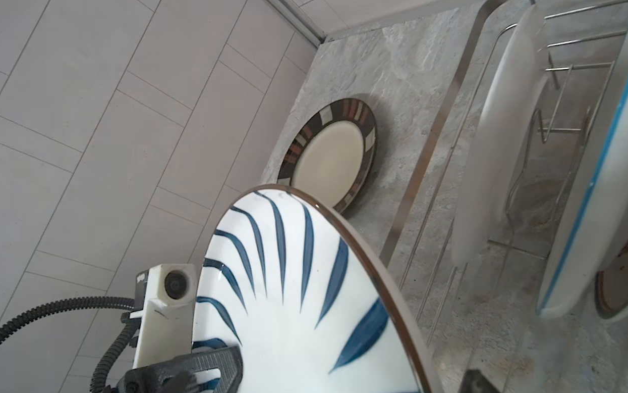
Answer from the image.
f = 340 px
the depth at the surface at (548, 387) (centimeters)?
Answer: About 26.1 centimeters
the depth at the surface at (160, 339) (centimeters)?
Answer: About 26.5 centimeters
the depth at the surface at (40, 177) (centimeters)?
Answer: About 58.3 centimeters
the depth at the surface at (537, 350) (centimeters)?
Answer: About 27.5 centimeters
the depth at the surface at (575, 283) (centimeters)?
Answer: About 14.5 centimeters
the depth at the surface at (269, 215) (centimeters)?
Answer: About 17.0 centimeters
